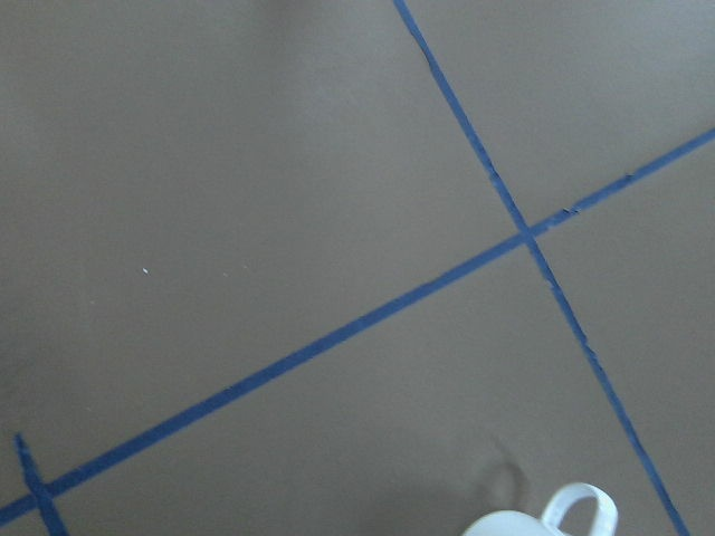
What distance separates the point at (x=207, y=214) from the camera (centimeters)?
38.1 cm or so.

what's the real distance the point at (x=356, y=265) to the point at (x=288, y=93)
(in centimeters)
Approximately 15.0 cm.

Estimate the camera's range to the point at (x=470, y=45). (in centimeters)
Looks like 46.0 cm.

